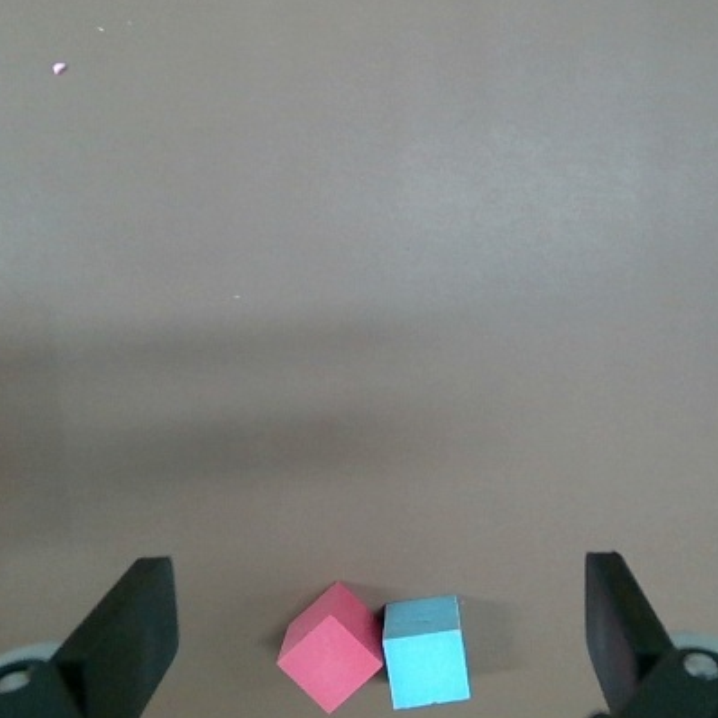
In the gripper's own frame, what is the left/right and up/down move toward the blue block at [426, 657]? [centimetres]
It's 1.3cm right and 25.7cm down in the gripper's frame.
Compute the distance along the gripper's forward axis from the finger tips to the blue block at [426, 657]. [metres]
0.355m in the pointing direction.
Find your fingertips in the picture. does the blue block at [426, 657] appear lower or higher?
In the picture, the blue block at [426, 657] appears lower than the fingertips.
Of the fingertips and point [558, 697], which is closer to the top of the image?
The fingertips are closer to the top edge than point [558, 697].
